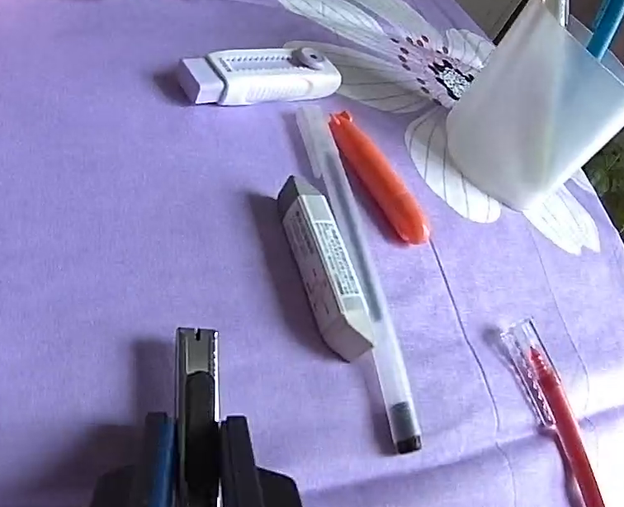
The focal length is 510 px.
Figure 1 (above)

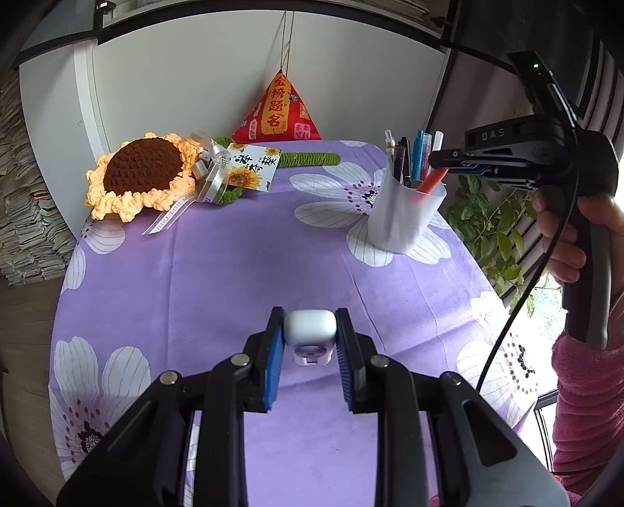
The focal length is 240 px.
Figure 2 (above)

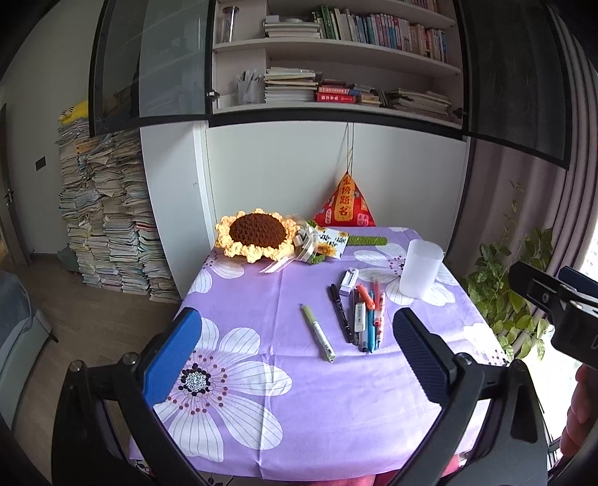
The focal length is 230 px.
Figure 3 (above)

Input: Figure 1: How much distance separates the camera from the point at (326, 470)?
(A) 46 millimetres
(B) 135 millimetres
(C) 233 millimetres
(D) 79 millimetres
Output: B
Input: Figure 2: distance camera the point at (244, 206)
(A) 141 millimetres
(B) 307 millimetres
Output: B
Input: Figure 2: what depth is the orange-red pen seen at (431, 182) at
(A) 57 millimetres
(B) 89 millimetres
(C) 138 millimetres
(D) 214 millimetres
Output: D
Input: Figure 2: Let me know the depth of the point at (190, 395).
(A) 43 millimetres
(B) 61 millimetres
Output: B
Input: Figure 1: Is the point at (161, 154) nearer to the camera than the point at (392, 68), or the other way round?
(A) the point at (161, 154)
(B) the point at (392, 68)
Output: A
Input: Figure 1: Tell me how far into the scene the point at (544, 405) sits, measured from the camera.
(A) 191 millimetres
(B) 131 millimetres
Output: A
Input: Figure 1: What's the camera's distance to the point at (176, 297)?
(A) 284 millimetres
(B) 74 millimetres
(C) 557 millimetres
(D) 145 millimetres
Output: D
